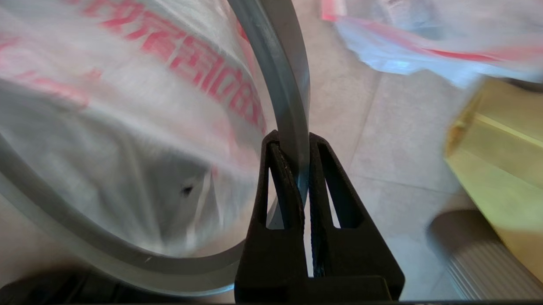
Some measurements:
Comparing point (492, 172) with point (220, 159), the nearer to the camera is point (220, 159).
From the viewpoint, point (44, 212) is farther than point (225, 263) by approximately 3.7 centimetres.
In this image, point (390, 128) is behind point (84, 97) by roughly 31.2 centimetres.
Along the camera's viewing axis, point (15, 189) is 20.4 centimetres out.
